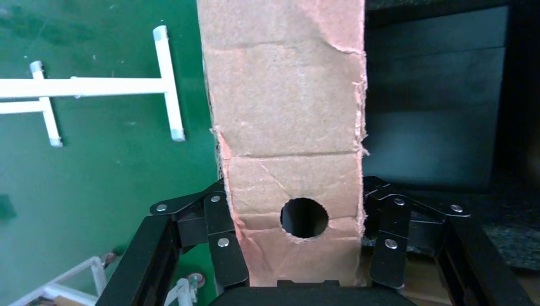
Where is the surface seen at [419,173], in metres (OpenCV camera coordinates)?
(0.184, 0.021, 0.342)

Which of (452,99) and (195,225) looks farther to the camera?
(452,99)

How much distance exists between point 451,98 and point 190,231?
31.2 centimetres

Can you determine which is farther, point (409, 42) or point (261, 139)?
point (409, 42)

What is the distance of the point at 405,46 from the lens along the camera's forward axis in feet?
1.005

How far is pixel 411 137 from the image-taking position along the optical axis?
33.4 centimetres

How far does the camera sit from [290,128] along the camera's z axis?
10.4 cm

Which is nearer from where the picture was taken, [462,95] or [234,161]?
[234,161]

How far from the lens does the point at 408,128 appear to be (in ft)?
1.090

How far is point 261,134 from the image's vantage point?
0.347 ft

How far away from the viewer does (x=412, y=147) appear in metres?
0.337

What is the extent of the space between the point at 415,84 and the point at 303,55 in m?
0.271

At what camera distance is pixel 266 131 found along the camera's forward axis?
0.345 feet

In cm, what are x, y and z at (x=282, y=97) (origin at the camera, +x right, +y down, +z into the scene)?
(0.4, -2.1, 10.1)

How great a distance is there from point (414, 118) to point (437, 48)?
0.254ft

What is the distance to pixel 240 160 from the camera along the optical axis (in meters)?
0.109

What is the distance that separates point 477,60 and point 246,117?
29.3 centimetres

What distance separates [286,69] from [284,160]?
0.034 meters

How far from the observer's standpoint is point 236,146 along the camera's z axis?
0.355 feet

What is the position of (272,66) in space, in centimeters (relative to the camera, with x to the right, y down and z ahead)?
(0.1, -3.2, 9.9)
